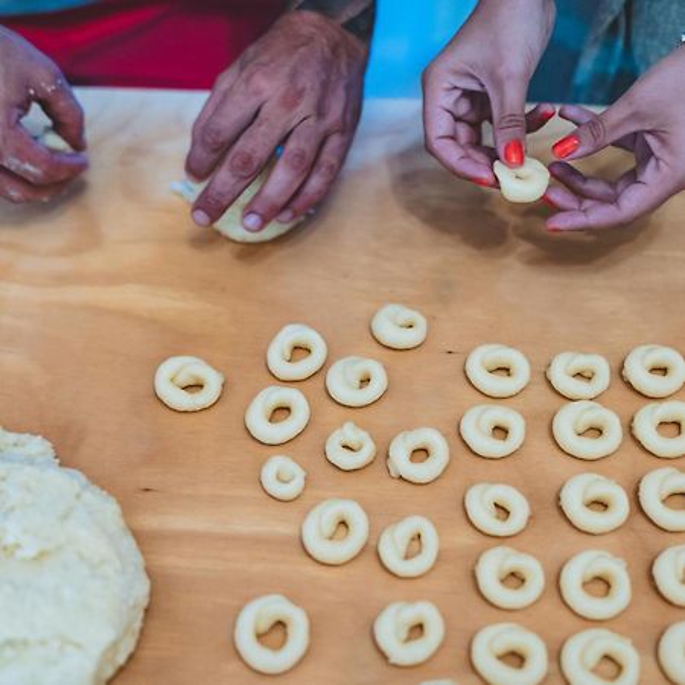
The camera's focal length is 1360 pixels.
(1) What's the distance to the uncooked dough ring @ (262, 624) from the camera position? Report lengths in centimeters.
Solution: Roughly 79.5 centimeters.
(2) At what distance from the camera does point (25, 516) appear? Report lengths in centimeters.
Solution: Roughly 79.2 centimeters.
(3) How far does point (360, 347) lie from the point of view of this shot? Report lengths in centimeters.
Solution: Roughly 93.3 centimeters.
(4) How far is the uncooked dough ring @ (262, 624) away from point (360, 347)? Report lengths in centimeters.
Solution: Roughly 22.0 centimeters.
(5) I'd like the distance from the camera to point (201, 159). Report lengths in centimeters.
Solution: Roughly 95.7 centimeters.
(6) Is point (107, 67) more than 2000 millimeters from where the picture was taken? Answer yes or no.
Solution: No.
